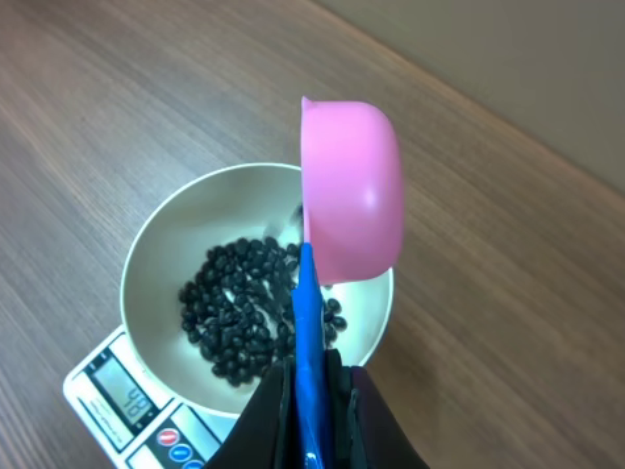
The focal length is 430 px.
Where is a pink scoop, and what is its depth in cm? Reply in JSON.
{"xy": [353, 185], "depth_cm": 13.1}
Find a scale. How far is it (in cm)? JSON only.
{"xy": [154, 434], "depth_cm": 29.7}
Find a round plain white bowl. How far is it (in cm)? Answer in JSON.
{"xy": [241, 198], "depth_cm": 32.0}
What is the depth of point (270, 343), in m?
0.298
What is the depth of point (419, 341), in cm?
34.7
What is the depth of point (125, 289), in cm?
25.7
